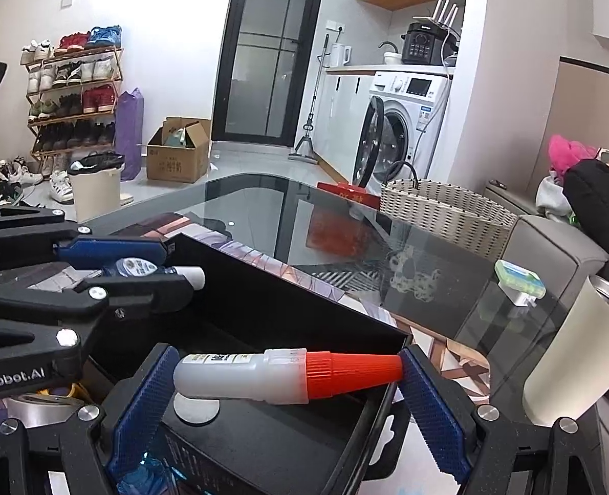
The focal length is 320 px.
- Give the depth of pixel column 493, row 240 relative to the camera. In cm, please. Digits only.
= 73.8
- How much distance separates the camera from the glue bottle @ column 273, row 370? In cm, please. Digits only.
= 9.6
- Which of these is closer to the viewer: pixel column 462, row 136 or pixel column 167, row 150?
= pixel column 462, row 136
- How far is pixel column 77, row 58 from where the picture was taken? In cm, please. Digits only.
= 129.3
- is pixel column 319, row 432 nearer to camera compared to pixel column 390, row 240
= Yes
- What distance separates pixel column 127, row 165 from the camera? In cm, please. Digits only.
= 165.5
- Between the glue bottle @ column 273, row 370 and pixel column 167, row 150, what's the distance? In cm, please. Digits only.
= 184.6
- Determine the distance from pixel column 77, row 58 to pixel column 127, row 165. In cm, please. Digits only.
= 84.4
